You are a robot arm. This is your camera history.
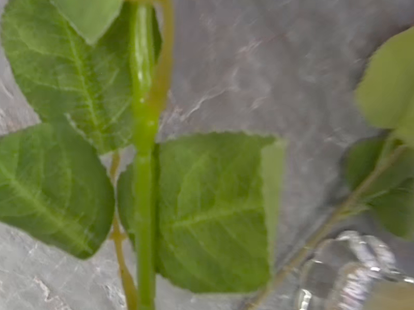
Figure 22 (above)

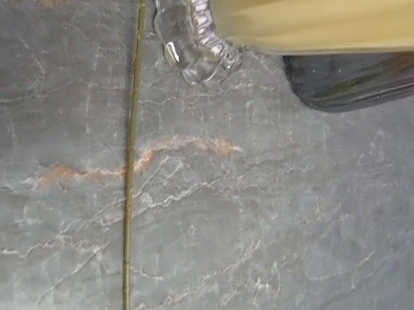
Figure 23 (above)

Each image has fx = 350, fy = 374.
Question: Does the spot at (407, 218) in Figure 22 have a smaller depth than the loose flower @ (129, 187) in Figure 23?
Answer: No.

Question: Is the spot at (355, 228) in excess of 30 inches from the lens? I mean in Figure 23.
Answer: No.

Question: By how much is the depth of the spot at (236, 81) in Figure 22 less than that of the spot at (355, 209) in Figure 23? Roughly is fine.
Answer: 8 inches.

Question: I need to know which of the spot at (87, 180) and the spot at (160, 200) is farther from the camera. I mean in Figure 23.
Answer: The spot at (160, 200).

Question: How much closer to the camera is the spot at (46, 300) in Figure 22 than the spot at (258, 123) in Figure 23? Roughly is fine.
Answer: 5 inches.

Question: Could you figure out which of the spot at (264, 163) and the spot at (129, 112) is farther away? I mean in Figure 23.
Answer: The spot at (264, 163).

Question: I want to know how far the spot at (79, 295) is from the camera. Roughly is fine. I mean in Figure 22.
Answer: 8 inches.

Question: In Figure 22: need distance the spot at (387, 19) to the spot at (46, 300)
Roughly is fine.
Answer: 12 inches.

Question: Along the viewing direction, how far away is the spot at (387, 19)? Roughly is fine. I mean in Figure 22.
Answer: 12 inches.

